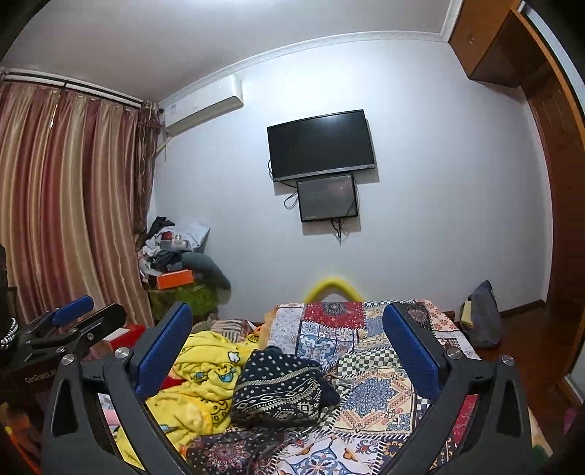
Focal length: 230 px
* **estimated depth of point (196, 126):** 69.8 inches.
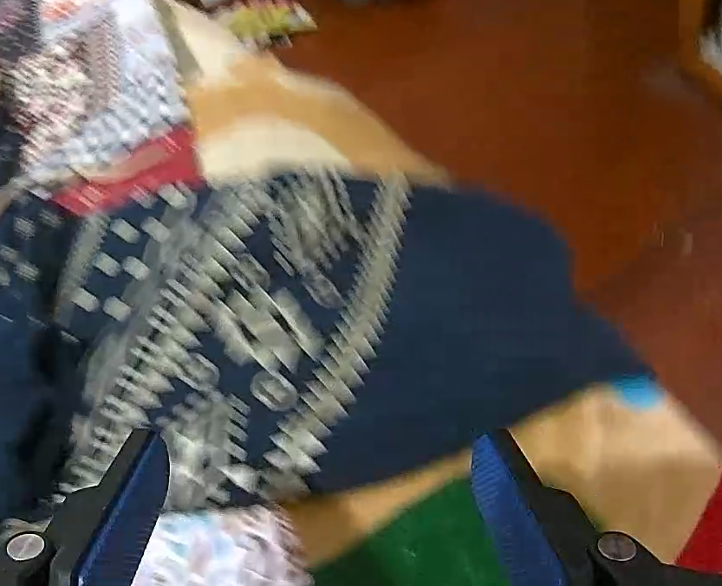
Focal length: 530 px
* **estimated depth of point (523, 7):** 44.5 inches.
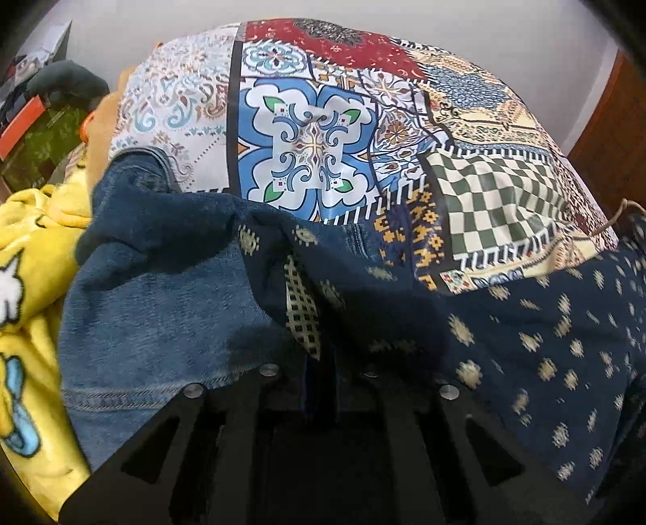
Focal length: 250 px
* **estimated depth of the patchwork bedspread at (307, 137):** 7.1 inches.
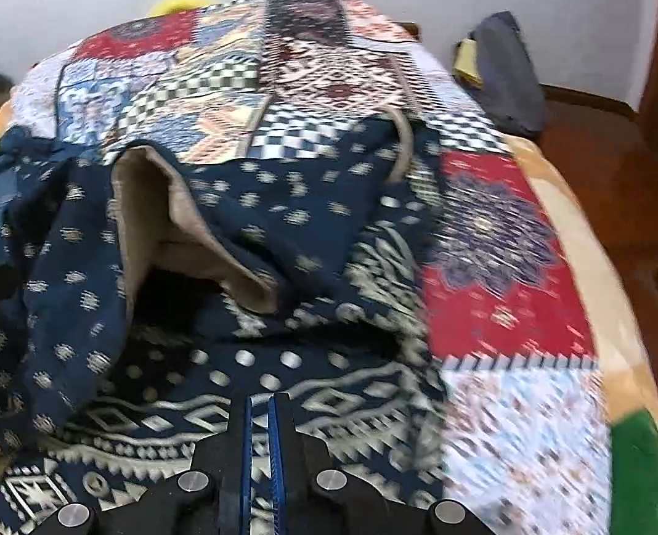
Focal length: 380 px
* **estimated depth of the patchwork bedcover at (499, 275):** 8.8 inches.
